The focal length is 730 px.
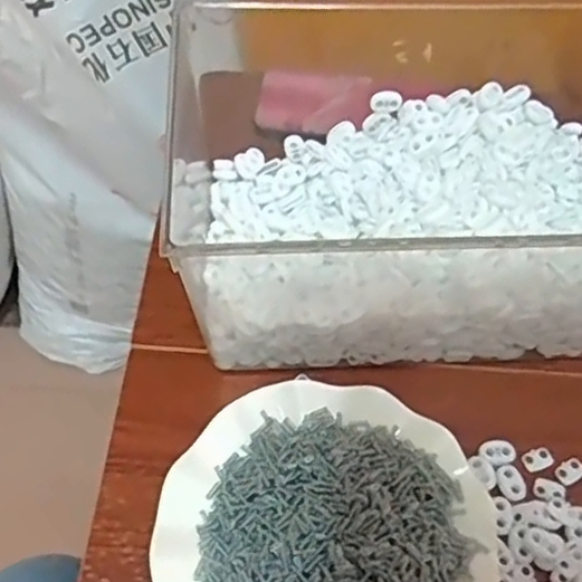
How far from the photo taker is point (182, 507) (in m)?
0.403

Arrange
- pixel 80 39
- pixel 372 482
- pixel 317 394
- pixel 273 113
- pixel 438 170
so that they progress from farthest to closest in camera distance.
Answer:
pixel 80 39, pixel 273 113, pixel 438 170, pixel 317 394, pixel 372 482

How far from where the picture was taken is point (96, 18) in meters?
0.719

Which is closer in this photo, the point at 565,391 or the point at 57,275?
the point at 565,391

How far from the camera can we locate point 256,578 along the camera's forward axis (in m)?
0.382

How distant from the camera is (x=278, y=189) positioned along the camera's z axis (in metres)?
0.541

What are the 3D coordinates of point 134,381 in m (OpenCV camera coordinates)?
(-0.100, 0.059, 0.469)

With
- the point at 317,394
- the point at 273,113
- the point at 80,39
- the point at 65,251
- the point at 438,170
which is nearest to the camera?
the point at 317,394

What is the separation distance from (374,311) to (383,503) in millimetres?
111

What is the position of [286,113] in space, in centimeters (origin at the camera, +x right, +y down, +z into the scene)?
(-0.3, -14.5, 60.7)

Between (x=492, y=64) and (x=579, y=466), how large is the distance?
39.7 cm

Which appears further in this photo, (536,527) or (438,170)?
(438,170)

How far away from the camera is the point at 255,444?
422 mm

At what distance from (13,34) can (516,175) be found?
0.409m

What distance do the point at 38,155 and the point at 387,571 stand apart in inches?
22.42

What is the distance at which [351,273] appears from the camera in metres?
0.454

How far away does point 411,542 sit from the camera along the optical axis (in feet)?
1.272

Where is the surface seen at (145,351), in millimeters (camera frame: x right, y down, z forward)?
(-95, 40, 481)

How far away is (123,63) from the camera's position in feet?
2.451

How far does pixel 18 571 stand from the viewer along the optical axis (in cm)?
48.3

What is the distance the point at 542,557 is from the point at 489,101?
30.3 cm

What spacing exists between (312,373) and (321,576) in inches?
5.34

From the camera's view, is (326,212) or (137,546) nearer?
(137,546)
